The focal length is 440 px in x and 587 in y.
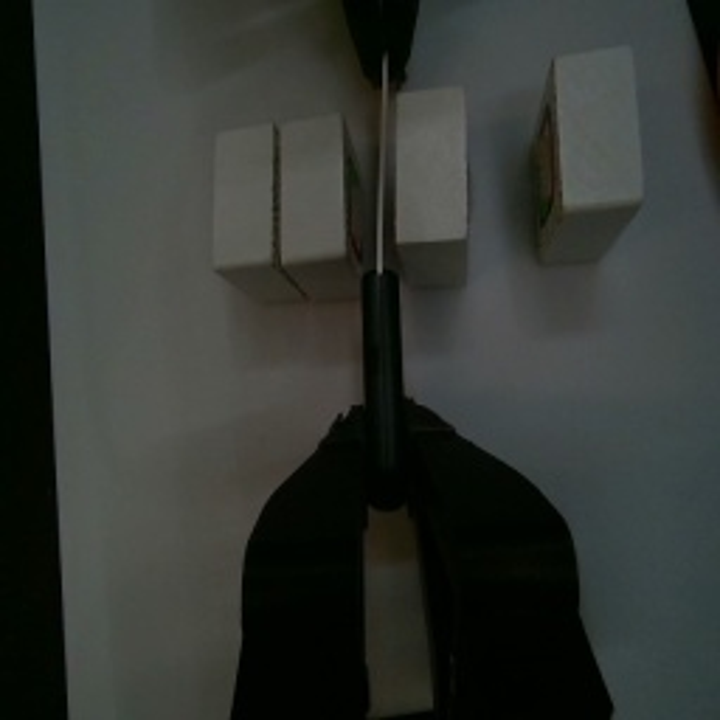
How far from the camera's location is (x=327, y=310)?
154 mm

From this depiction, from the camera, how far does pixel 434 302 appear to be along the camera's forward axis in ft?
0.49

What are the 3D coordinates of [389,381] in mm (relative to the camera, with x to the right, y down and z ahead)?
(7, 5, 119)

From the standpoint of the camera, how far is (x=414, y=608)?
0.14 m

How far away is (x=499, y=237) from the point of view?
147 mm

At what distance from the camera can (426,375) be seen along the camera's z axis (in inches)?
5.78

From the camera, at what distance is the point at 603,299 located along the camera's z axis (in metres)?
0.14

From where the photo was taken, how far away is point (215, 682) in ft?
0.49

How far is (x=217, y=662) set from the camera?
149 millimetres

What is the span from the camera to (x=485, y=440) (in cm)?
14.1

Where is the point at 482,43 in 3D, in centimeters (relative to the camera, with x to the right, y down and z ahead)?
(4.3, -8.4, 15.6)
